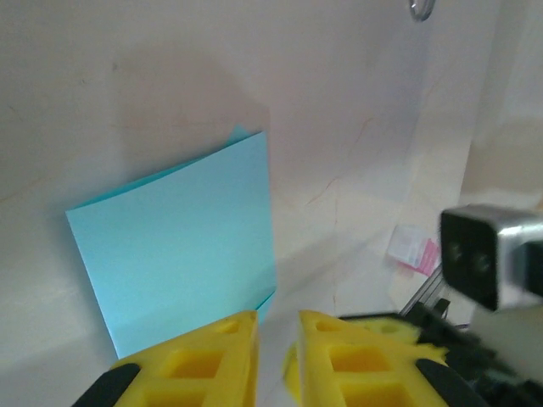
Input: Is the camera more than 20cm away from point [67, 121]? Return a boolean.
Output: False
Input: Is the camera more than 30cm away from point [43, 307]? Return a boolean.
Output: False
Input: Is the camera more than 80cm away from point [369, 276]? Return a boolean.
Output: False
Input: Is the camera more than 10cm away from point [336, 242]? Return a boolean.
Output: True
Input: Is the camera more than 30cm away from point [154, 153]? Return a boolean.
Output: False
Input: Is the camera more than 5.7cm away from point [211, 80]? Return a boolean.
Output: True
